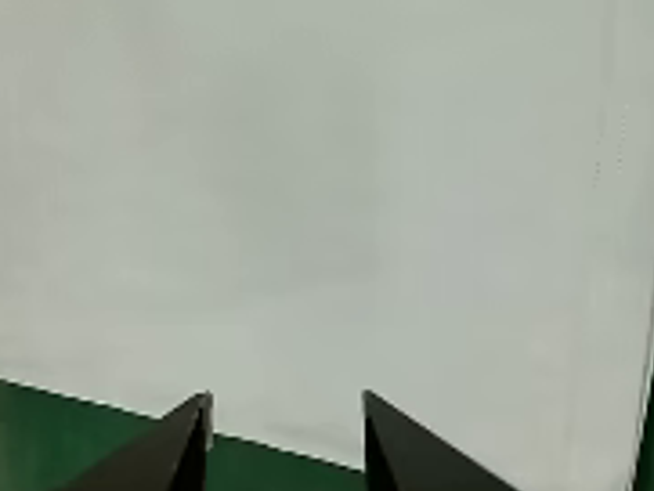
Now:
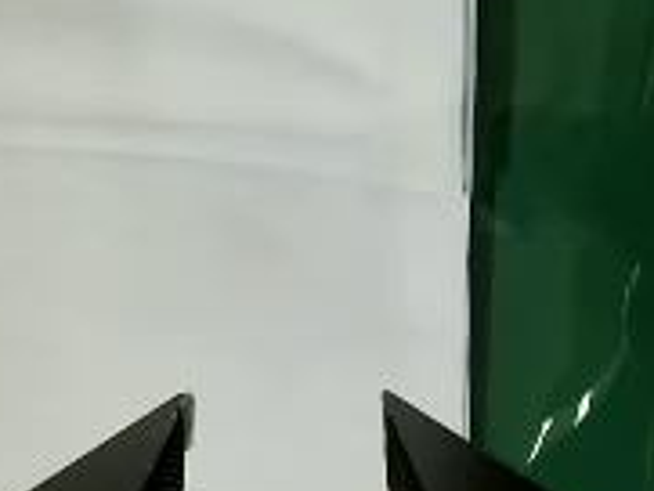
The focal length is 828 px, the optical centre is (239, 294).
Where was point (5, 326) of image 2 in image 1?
[37, 130]
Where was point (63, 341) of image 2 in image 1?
[95, 142]
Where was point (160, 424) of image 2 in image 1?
on the gripper
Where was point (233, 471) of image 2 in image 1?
[262, 272]
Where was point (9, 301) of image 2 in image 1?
[41, 103]
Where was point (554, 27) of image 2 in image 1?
out of view
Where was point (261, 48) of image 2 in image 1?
out of view
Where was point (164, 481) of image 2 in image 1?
on the gripper
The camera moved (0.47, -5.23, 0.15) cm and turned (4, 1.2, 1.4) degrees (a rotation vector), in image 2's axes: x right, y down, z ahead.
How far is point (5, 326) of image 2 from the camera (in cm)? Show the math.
Match in image 1: (37, 130)
Lens distortion: small
With the camera's turn undone = (37, 130) rotated by (-4, -1.2, -1.4) degrees = (18, 194)
Shift in y = 194 - 326 = -132 px
Pixels from centre = 194 - 294 = -100 px
Depth = (focal length · move down - pixels from centre · move ahead) / shift = (828 · (-5.23) - (-100) · 0.15) / (-132) = (-4330.44 - (-15)) / (-132) = -4315.44 / (-132) = 32.7 cm
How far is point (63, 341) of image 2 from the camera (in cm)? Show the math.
Match in image 1: (95, 142)
Lens distortion: small
With the camera's turn undone = (95, 142) rotated by (-4, -1.2, -1.4) degrees = (76, 204)
Shift in y = 204 - 341 = -137 px
Pixels from centre = 204 - 294 = -90 px
Depth = (focal length · move down - pixels from centre · move ahead) / shift = (828 · (-5.23) - (-90) · 0.15) / (-137) = (-4330.44 - (-13.5)) / (-137) = -4316.94 / (-137) = 31.5 cm
